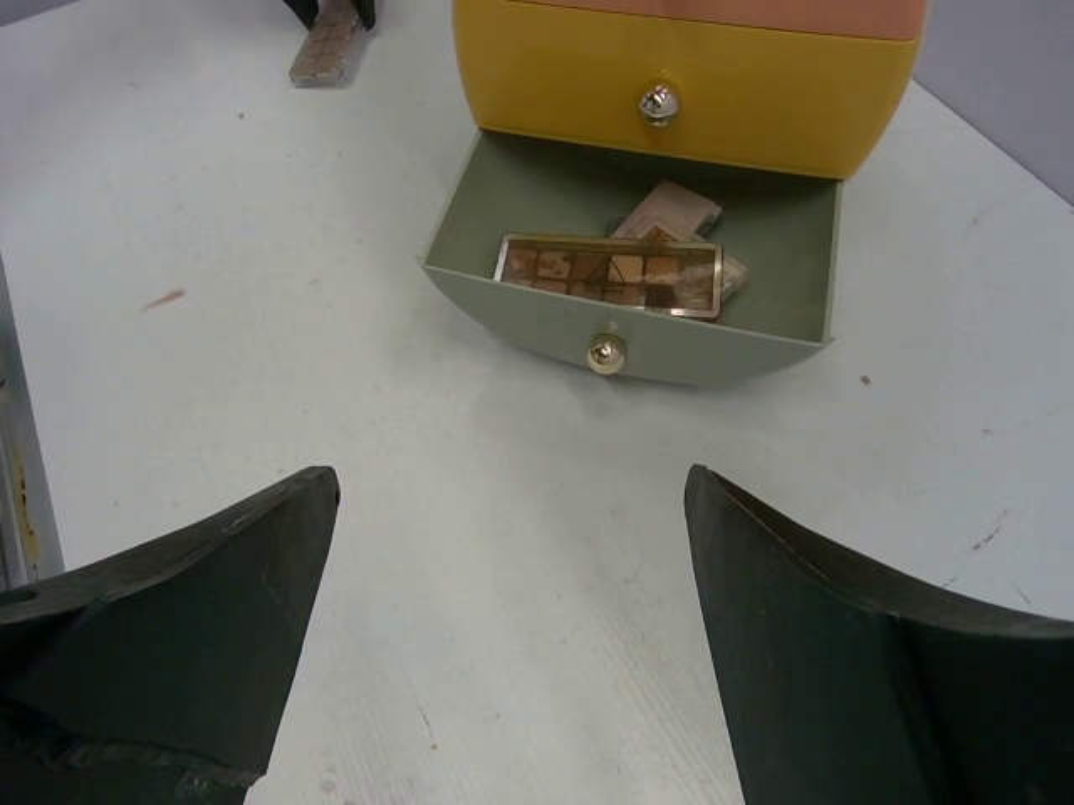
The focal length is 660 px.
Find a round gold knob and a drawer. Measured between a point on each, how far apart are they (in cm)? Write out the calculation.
Round gold knob: at (606, 356), depth ≈ 36.4 cm
Drawer: at (524, 185), depth ≈ 41.8 cm
Gap across the image ≈ 12.3 cm
Depth gap = 41.8 - 36.4 = 5.4 cm
Straight-line distance = sqrt(gap across the image^2 + depth gap^2) = sqrt(12.3^2 + 5.4^2) = 13.4 cm
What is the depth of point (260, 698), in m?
0.11
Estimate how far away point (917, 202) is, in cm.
47.0
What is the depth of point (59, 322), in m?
0.46
